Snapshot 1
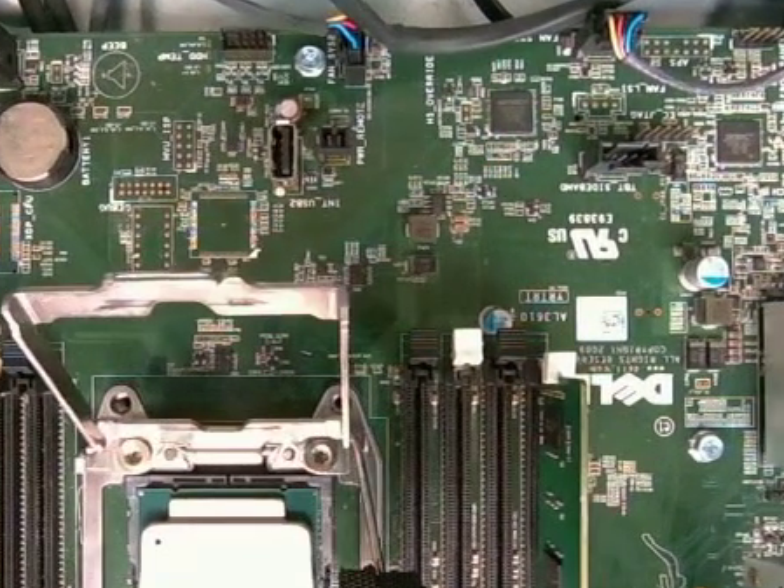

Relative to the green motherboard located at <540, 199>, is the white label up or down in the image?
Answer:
down
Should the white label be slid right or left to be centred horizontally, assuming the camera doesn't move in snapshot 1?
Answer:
left
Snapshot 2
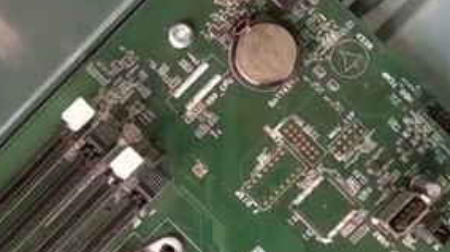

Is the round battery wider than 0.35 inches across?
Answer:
Yes
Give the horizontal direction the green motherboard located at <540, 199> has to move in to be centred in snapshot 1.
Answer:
left
